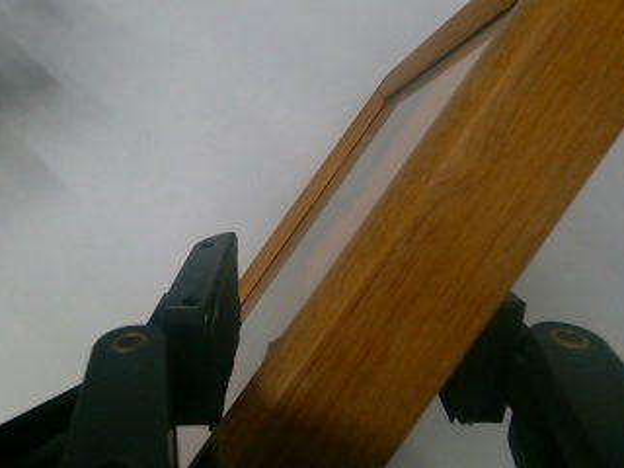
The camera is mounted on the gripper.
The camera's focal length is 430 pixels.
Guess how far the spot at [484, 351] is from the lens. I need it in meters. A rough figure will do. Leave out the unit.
0.08
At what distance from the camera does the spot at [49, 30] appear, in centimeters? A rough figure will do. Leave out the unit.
24
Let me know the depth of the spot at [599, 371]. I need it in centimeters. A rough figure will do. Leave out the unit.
6
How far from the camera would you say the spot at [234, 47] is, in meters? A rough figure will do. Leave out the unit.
0.21
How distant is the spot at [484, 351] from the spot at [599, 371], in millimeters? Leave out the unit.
17
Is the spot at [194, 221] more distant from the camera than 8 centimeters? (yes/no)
Yes.
